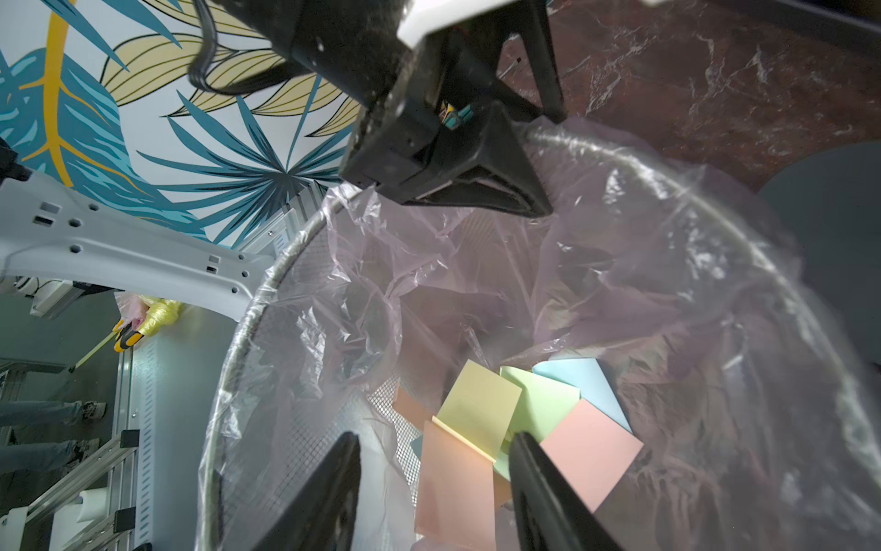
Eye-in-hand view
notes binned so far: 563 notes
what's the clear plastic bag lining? The round mesh bin.
how far is the hand from the yellow sticky note seen at x=481, y=410 at the finger tips about 17.1 centimeters
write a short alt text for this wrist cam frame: A robot gripper's view into a lined mesh bin with colored paper squares at the bottom.
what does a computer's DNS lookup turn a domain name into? An IP address.
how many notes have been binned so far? 563 notes
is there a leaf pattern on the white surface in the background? Yes, big leaves.
